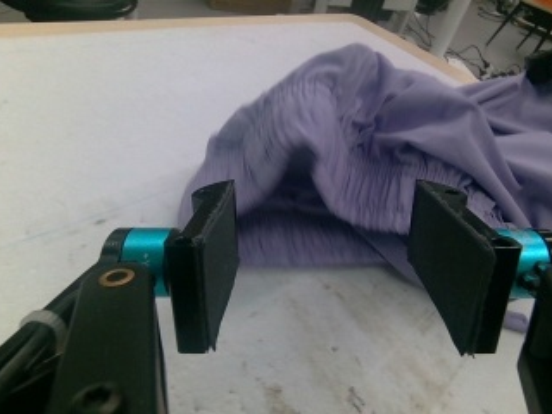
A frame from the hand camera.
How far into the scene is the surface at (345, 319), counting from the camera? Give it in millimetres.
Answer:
169 mm
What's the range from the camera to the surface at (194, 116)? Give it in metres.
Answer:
0.263 m
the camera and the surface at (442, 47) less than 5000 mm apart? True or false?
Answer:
true
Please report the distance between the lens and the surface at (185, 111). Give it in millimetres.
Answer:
266 mm
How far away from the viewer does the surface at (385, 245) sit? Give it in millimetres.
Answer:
196 mm
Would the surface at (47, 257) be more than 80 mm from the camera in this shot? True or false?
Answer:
true
